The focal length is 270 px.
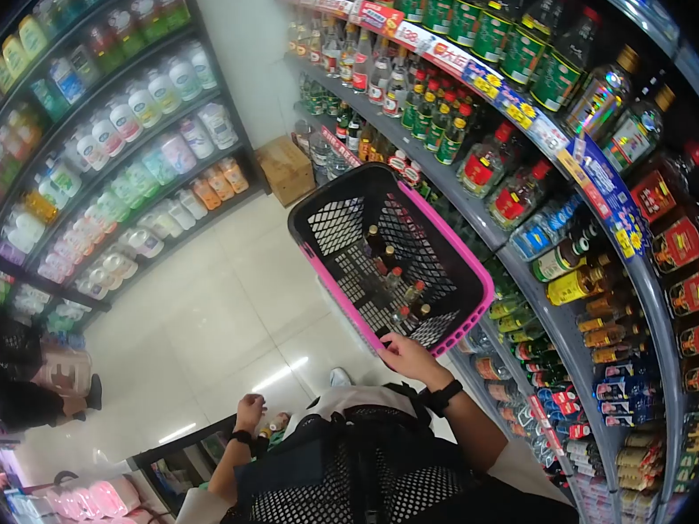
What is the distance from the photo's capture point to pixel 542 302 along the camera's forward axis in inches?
23.65

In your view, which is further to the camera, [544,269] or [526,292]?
[526,292]

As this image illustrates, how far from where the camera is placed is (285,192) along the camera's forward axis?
1.38m

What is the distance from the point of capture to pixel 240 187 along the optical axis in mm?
1378

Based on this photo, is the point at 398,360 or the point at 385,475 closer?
the point at 385,475

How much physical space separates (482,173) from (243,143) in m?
1.05

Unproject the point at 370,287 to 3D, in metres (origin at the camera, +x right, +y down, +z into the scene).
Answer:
(0.088, 0.105, 1.120)

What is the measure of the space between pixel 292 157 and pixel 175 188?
0.64m

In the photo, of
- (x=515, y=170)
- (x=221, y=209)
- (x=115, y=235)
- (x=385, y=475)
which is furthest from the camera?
(x=221, y=209)

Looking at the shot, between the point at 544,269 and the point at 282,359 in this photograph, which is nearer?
the point at 544,269

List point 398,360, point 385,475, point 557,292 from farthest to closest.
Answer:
point 557,292
point 398,360
point 385,475

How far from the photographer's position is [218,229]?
142.3 cm

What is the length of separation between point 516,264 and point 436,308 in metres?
0.41

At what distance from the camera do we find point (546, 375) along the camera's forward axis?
28.51 inches

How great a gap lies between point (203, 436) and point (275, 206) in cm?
127.1

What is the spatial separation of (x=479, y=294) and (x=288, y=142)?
1241 mm

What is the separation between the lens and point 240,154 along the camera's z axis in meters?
1.22

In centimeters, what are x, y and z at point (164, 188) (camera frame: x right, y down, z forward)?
(-87.7, -35.9, 104.7)

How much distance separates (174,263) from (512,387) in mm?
1847

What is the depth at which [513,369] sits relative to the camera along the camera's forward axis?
2.804ft

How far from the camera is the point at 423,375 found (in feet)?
1.45

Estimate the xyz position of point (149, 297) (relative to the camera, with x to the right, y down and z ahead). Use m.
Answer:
(-1.173, 0.204, 1.279)

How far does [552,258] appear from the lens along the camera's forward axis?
20.93 inches
